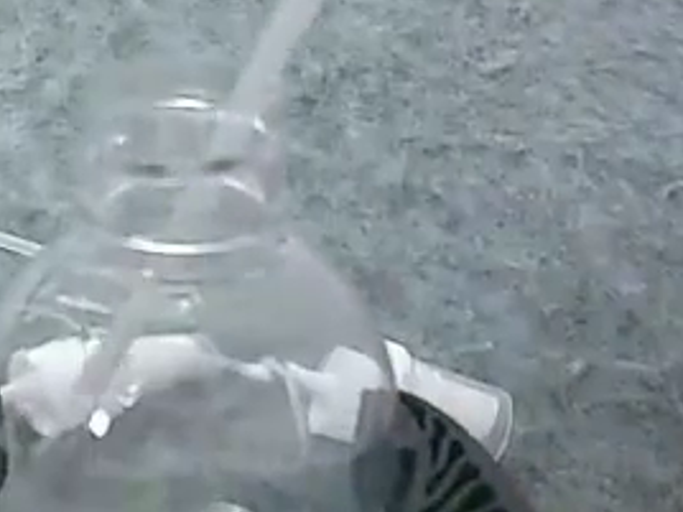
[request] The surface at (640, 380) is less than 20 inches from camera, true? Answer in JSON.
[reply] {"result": true}
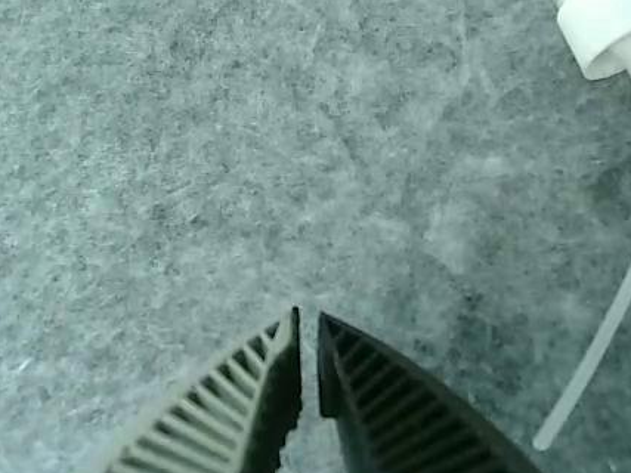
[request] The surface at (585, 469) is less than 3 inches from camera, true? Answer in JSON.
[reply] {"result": false}
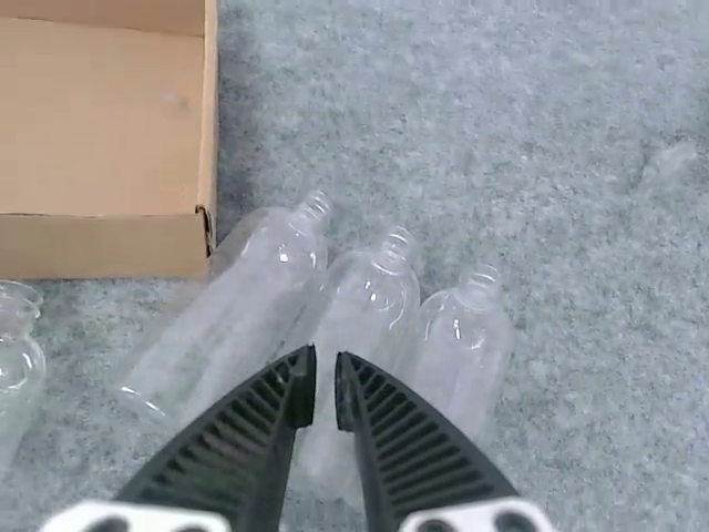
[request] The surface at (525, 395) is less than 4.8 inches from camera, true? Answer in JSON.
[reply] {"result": false}
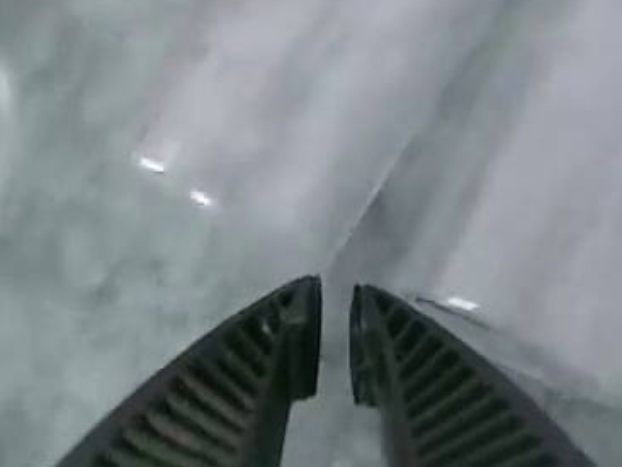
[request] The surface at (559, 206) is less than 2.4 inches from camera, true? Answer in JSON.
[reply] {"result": false}
